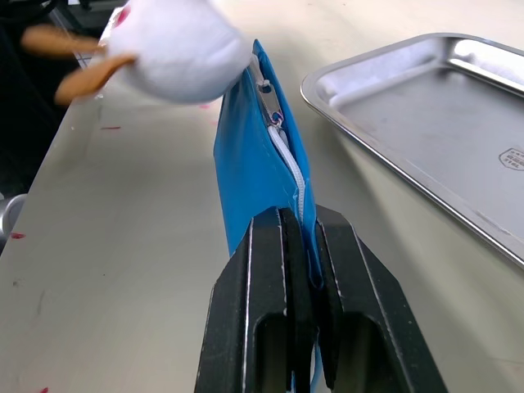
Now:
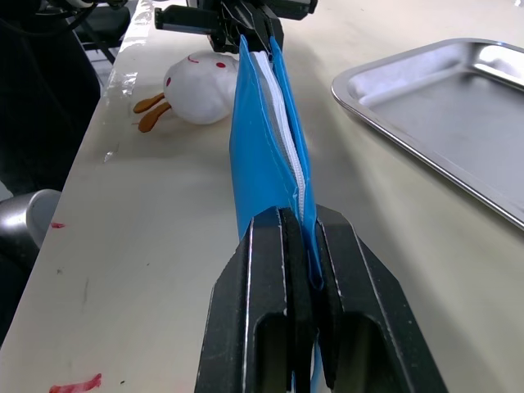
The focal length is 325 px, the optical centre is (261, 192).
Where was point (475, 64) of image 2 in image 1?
[450, 59]
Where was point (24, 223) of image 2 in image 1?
[1, 228]
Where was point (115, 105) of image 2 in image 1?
[85, 109]
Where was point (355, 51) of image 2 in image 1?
[333, 47]
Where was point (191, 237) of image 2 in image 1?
[149, 245]
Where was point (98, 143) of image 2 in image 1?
[65, 150]
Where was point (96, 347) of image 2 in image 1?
[46, 361]
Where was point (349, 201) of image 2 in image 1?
hidden
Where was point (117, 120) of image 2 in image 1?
[86, 125]
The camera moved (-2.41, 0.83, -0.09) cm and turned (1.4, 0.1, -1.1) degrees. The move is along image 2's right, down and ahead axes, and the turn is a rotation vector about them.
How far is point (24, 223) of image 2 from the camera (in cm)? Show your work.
In image 1: (1, 228)
Lens distortion: small
With the camera's turn undone = (1, 228) rotated by (-1.4, -0.1, 1.1) degrees = (-1, 231)
Disparity in x = -1 - 24 = -25 px
Pixels from centre = -1 - 261 = -262 px
Depth = (focal length * move right - pixels from centre * move ahead) / disparity = (325 * (-2.41) - (-262) * (-0.09)) / (-25) = (-783.25 - 23.58) / (-25) = -806.83 / (-25) = 32.3 cm
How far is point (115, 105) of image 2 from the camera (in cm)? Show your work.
In image 1: (85, 109)
Lens distortion: small
With the camera's turn undone = (85, 109) rotated by (-1.4, -0.1, 1.1) degrees = (87, 114)
Disparity in x = 87 - 115 = -28 px
Pixels from centre = 87 - 261 = -174 px
Depth = (focal length * move right - pixels from centre * move ahead) / disparity = (325 * (-2.41) - (-174) * (-0.09)) / (-28) = (-783.25 - 15.66) / (-28) = -798.91 / (-28) = 28.5 cm
